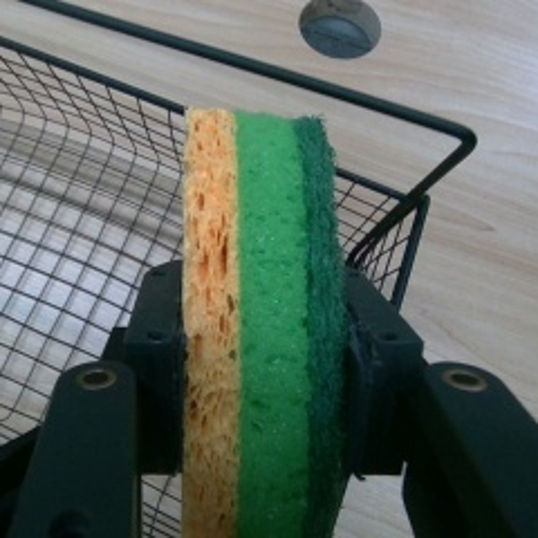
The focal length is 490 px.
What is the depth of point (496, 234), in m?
0.251
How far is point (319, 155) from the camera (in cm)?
8.7
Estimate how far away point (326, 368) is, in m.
0.077
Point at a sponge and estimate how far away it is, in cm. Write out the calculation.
Location: (263, 267)
Endpoints: (184, 322), (344, 322)
Size in pixels = 344 − 184 = 160 px
Physical size ≈ 2.6 cm
Depth = focal length × physical size / size in pixels = 490 × 2.6 / 160 = 8.0 cm
